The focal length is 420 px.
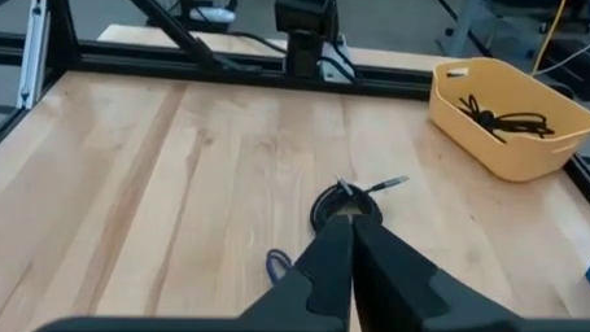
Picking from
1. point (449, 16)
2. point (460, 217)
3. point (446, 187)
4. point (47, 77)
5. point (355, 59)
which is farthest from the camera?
point (449, 16)

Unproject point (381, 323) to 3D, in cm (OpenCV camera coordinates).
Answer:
(1.6, 2.8, 7.5)

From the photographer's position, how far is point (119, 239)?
39.3cm

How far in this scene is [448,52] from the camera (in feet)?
9.217

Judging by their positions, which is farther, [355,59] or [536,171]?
[355,59]

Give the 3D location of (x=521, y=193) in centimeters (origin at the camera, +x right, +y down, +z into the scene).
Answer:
(27.8, 3.4, 50.0)

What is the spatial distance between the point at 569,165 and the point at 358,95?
1.008 feet

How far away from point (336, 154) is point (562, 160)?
11.08 inches

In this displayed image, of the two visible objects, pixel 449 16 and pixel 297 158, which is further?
pixel 449 16

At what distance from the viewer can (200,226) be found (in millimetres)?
414

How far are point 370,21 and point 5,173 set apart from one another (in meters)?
3.103

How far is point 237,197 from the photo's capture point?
0.451 meters

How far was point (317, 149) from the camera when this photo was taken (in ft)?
1.739

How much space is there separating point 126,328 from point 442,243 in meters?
0.431

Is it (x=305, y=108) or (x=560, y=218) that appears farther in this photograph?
(x=305, y=108)

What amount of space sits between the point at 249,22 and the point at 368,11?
1.115 metres

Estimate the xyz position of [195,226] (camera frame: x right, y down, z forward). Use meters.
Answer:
(-0.097, 0.059, 0.413)

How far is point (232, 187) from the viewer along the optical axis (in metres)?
0.463

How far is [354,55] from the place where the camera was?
2.465 ft

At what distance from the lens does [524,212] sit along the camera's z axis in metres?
0.475

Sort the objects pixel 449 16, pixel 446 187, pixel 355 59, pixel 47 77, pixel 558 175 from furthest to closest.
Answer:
1. pixel 449 16
2. pixel 355 59
3. pixel 47 77
4. pixel 558 175
5. pixel 446 187

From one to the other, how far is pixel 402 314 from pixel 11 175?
1.623ft

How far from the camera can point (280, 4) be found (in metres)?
0.566
